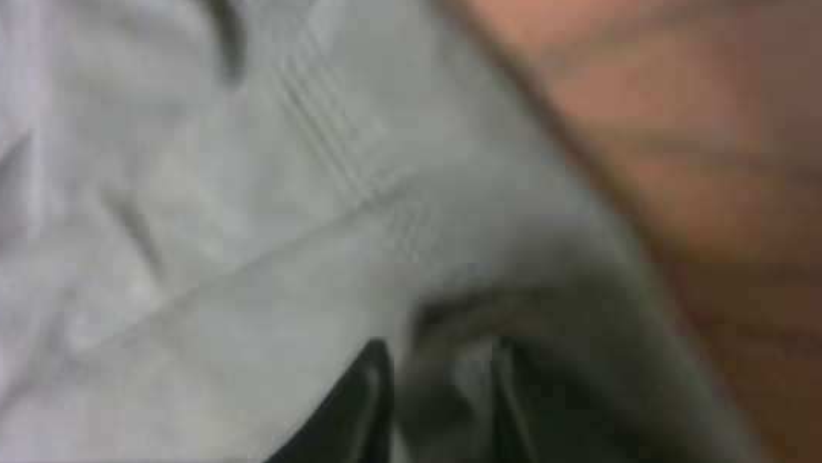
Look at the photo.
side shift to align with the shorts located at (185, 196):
7 cm left.
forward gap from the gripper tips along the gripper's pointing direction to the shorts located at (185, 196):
6 cm.
